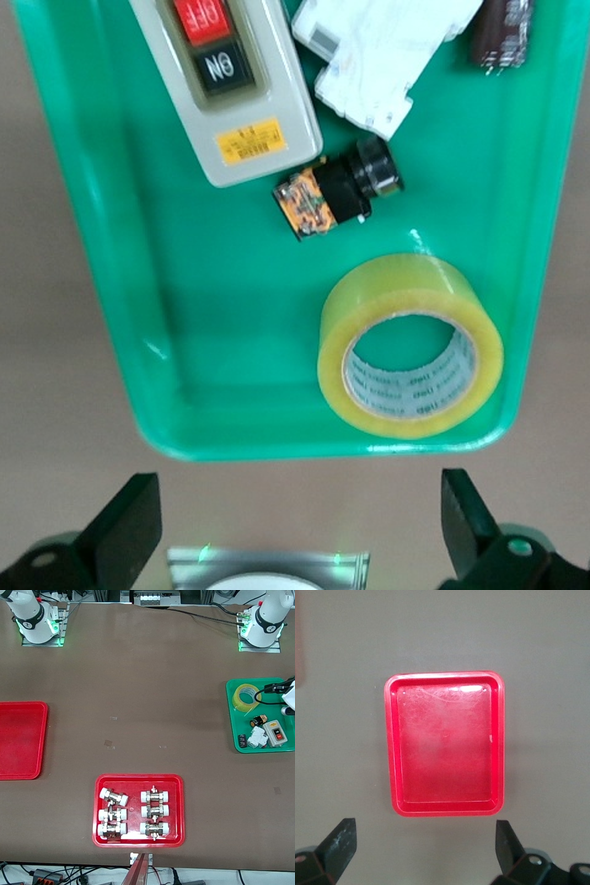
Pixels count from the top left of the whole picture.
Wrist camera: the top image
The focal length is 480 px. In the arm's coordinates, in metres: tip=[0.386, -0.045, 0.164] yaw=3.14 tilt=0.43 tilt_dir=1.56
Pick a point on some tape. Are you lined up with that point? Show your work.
Tape: pixel (412, 347)
Spot straight below the gripper: (316, 271)
Error right in the picture ≈ 0.065 m
Error up in the picture ≈ -0.061 m
Picture right, in the arm's axes = (cos(yaw), sin(yaw)) = (cos(3.14), sin(3.14)) = (-1.000, 0.002)
Picture up, in the arm's axes = (-sin(yaw), cos(yaw)) = (-0.002, -1.000)
Move = error right · picture right + error up · picture up = 0.065 · (-1.000, 0.002) + (-0.061) · (-0.002, -1.000) = (-0.065, 0.061) m
Target = tip + move = (0.386, -0.045) + (-0.065, 0.061) = (0.321, 0.016) m
Length of the move = √((-0.065)² + 0.061²) = 0.089 m
Lined up (within 0.02 m)? 0.089 ≥ 0.02, so no
